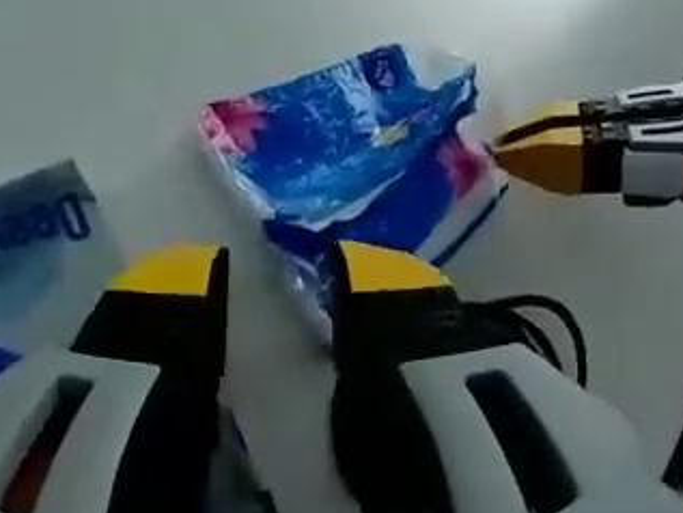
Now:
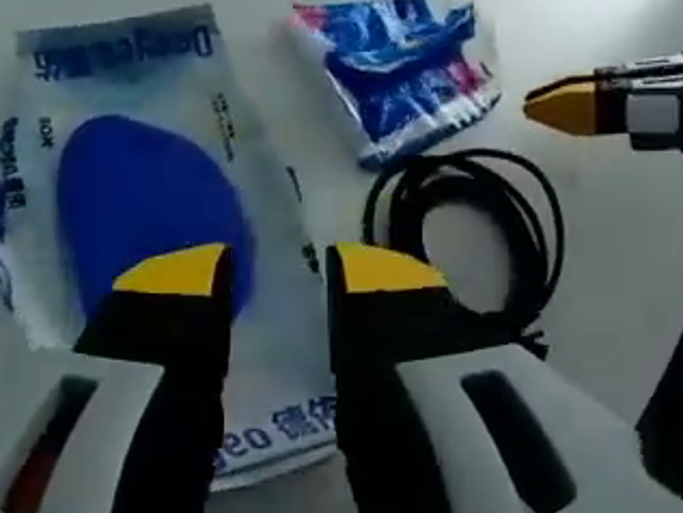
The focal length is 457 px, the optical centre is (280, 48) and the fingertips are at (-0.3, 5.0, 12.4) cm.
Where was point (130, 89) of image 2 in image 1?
out of view
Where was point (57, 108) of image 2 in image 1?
out of view
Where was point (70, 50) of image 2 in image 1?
out of view
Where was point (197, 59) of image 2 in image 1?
[68, 243]
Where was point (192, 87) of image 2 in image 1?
[68, 288]
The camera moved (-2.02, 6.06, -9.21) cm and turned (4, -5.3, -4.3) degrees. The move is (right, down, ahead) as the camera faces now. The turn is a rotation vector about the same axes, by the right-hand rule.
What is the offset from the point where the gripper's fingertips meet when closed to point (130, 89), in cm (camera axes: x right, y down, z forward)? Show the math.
In image 1: out of view, so can't triangulate
Depth: about 20.2 cm
Right of the camera: about -6.9 cm
Down from the camera: about 1.9 cm
From the fingertips = (right, down, depth) - fingertips = (-6.9, 1.9, 20.2) - (-0.3, 5.0, 12.4) = (-6.6, -3.1, 7.8) cm
Between the fingers? no
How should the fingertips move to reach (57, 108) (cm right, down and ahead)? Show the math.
In image 1: out of view, so can't triangulate
Depth: about 18.5 cm
Right of the camera: about -10.0 cm
Down from the camera: about 2.7 cm
From the fingertips = (right, down, depth) - fingertips = (-10.0, 2.7, 18.5) - (-0.3, 5.0, 12.4) = (-9.7, -2.3, 6.1) cm
Between the fingers? no
